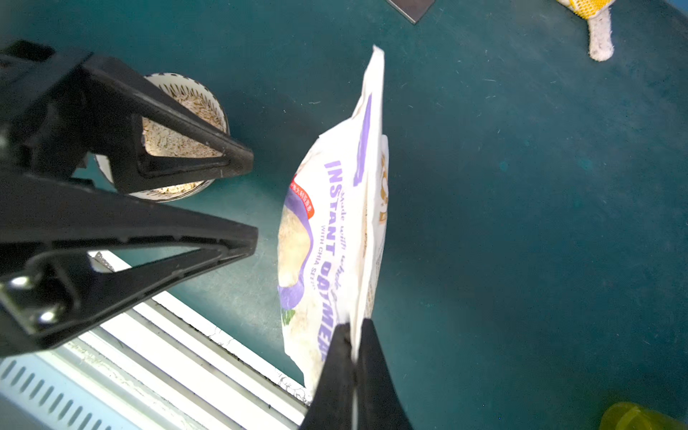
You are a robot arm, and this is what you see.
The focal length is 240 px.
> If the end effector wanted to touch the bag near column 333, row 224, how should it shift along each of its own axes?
0.006 meters to the left, 0.026 meters up, 0.042 meters forward.
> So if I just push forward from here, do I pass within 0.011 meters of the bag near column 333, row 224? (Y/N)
N.
